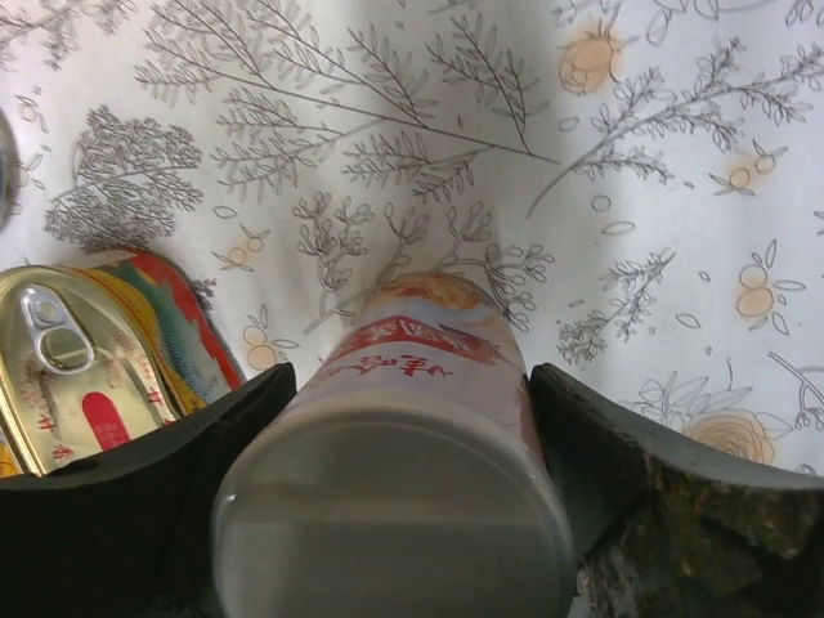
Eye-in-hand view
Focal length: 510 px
Q1. Is the white-lidded tin near (x=412, y=489) positioned less than 50 mm from the arm's fingertips? Return a boolean.
A1. false

